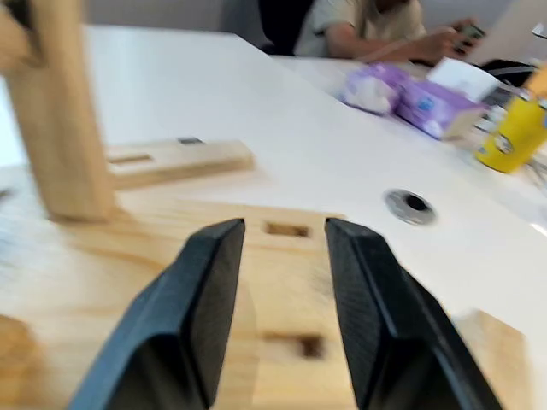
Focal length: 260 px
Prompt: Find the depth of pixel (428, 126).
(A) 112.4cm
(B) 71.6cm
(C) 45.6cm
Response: (C) 45.6cm

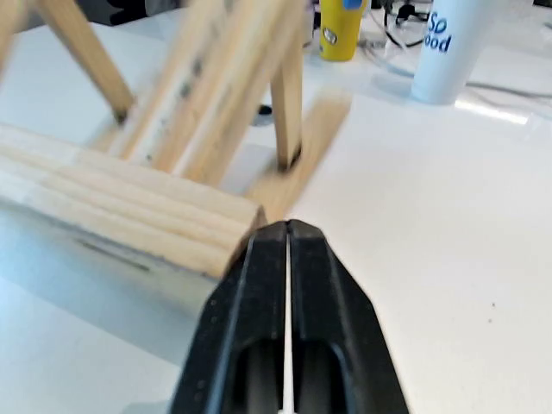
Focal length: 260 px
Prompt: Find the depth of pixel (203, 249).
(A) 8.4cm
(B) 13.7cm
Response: (A) 8.4cm

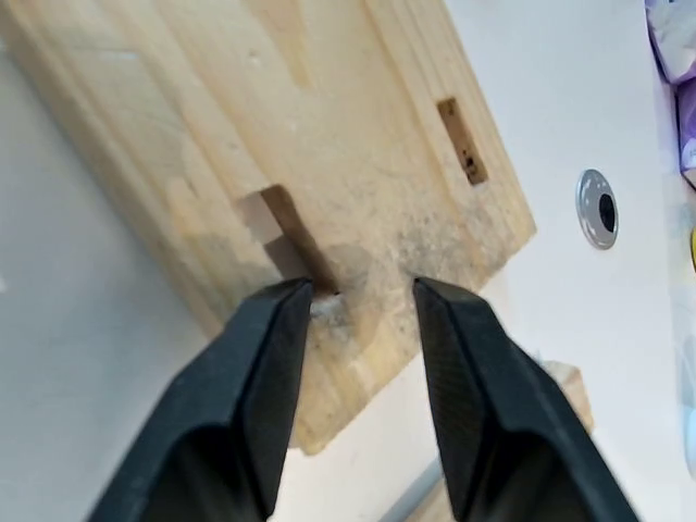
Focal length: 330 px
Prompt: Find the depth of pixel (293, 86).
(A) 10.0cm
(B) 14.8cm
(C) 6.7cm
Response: (A) 10.0cm

